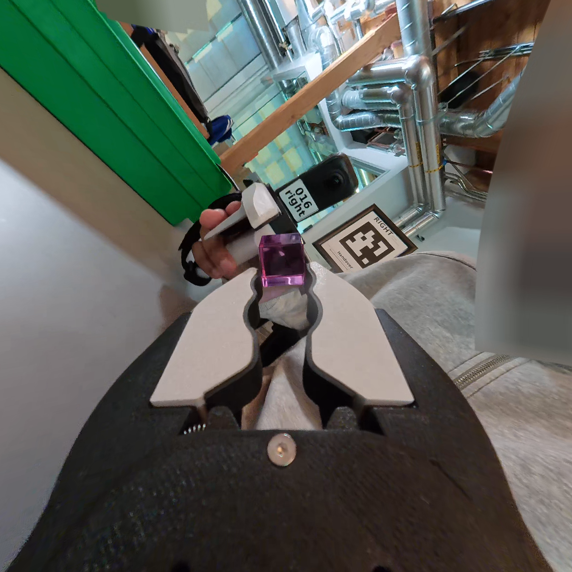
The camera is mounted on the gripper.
The 3D distance between the spot at <182, 480> and the spot at <442, 242> comes to 3.5 m.
Comparing the spot at <424, 111> and the spot at <73, 472>, the smaller distance from the camera belongs to the spot at <73, 472>.
The spot at <365, 86> lies at roughly 2.8 m from the camera.
The spot at <442, 242> lies at roughly 2.9 m from the camera.
